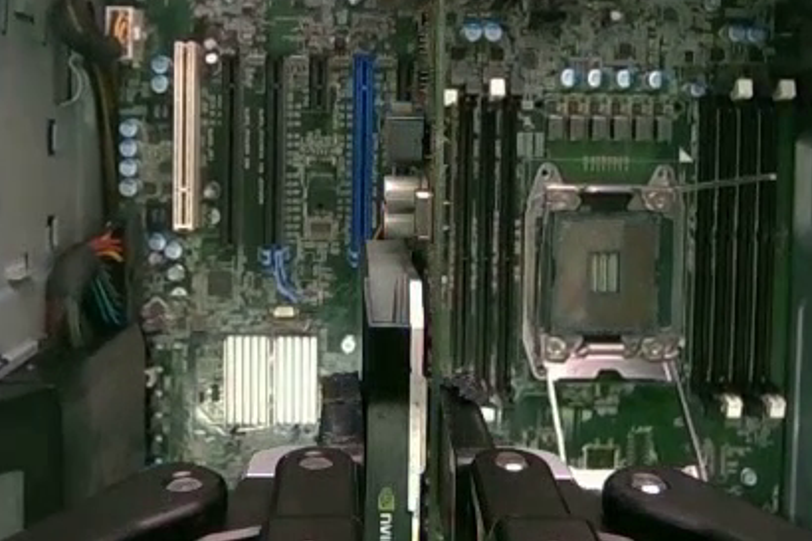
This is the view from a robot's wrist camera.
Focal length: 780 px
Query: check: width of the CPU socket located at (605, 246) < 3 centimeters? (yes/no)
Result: No
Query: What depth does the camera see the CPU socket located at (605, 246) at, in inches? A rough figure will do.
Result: 15
